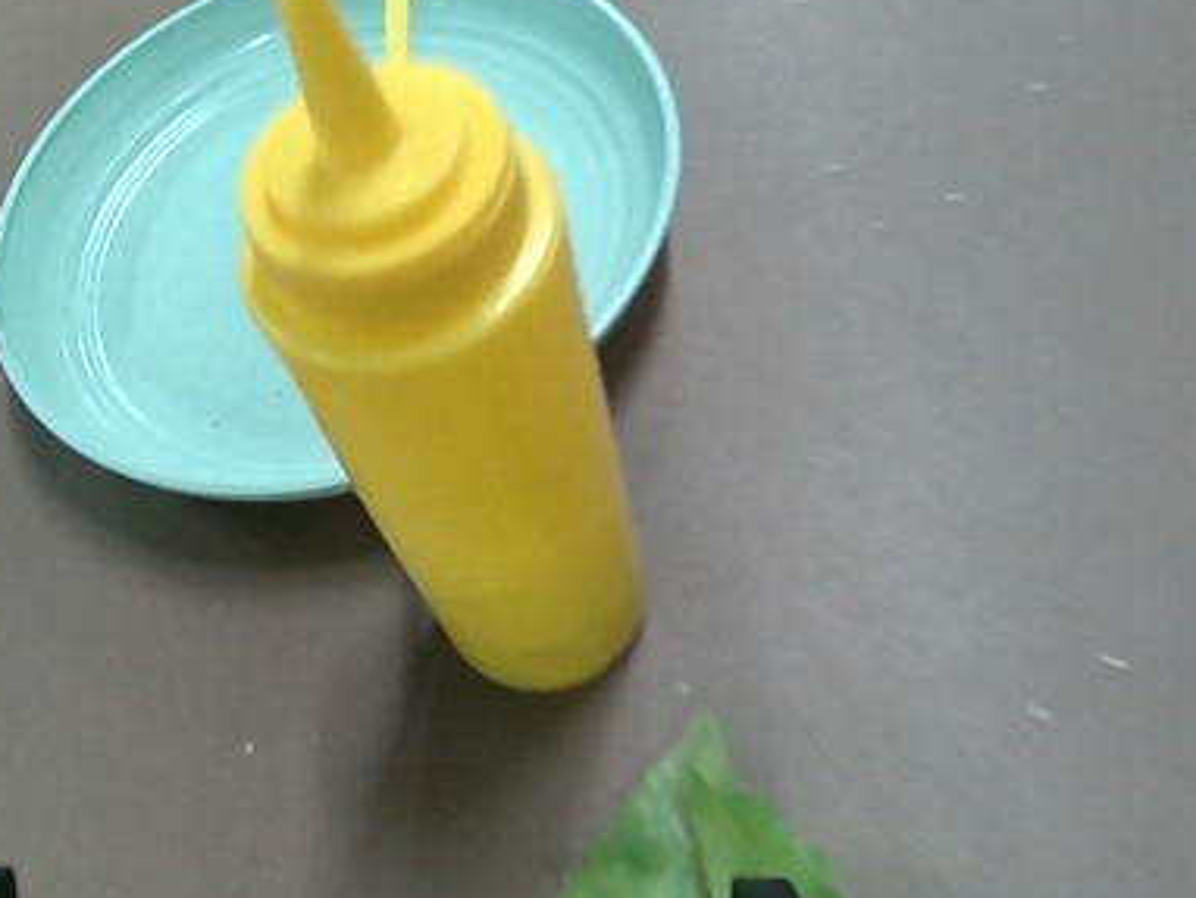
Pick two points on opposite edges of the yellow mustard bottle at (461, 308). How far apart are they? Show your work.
True span ~ 4.6 cm
Endpoints: (275, 350), (575, 284)
Span in the image = sqrt((575 - 275)**2 + (350 - 284)**2) = 307 px
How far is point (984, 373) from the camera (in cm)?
30.0
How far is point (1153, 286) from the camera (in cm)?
30.2
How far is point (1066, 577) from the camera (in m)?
0.272
